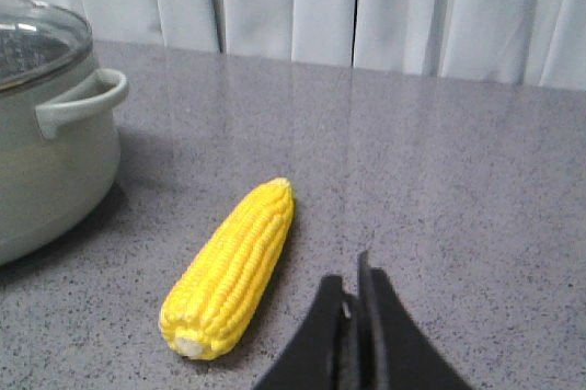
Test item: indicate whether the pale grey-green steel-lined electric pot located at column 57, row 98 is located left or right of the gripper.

left

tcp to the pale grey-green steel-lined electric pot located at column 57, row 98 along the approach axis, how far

25.3 cm

